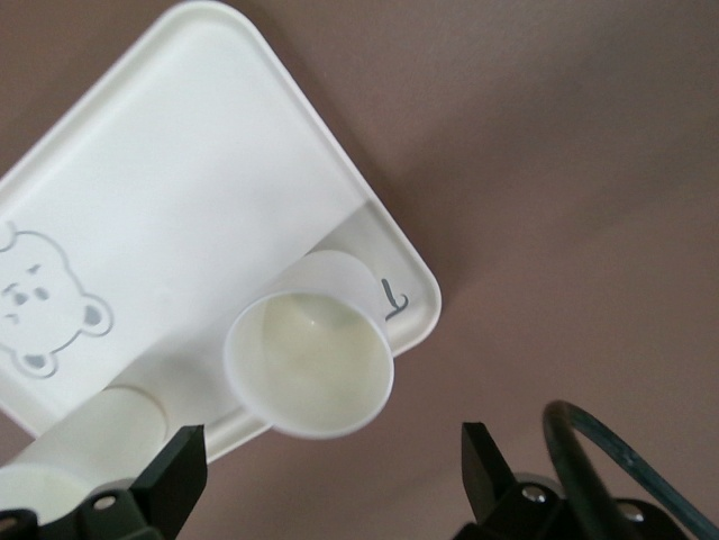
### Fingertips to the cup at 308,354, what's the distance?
3.9 in

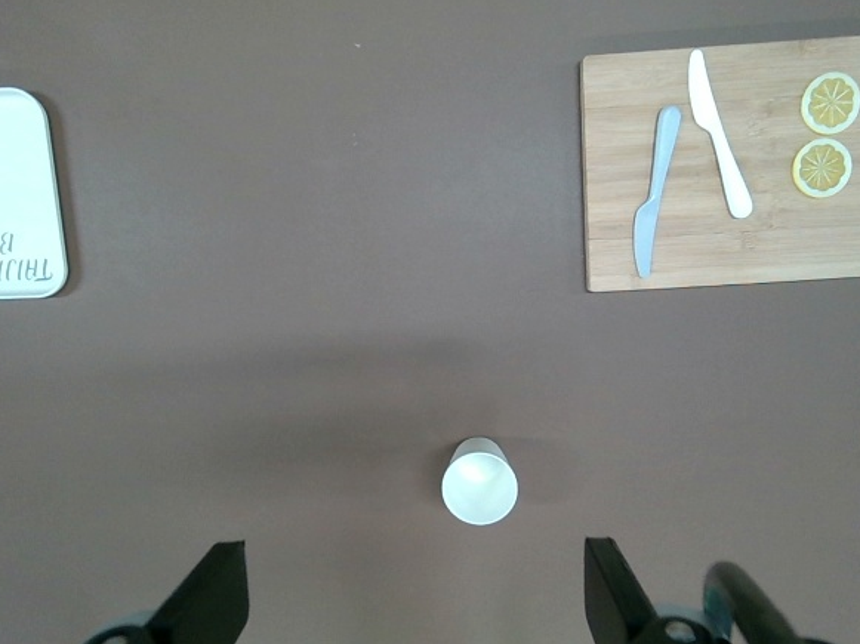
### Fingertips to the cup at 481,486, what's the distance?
16.8 in

